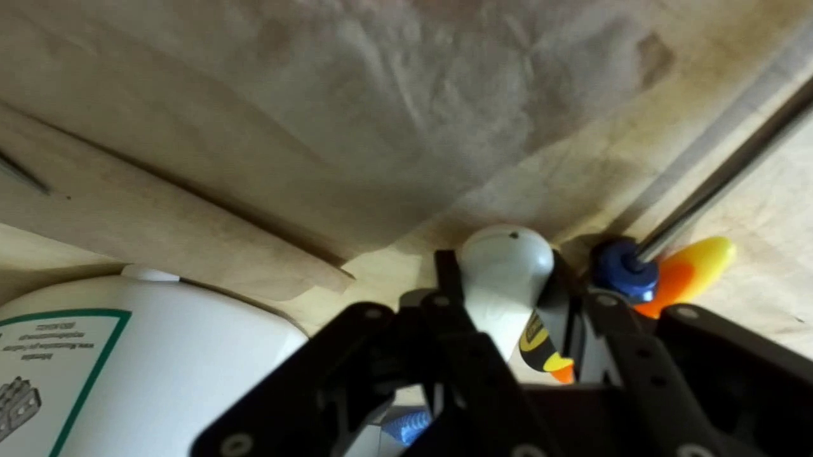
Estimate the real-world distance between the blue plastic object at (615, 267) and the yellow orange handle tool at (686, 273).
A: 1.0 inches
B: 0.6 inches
A
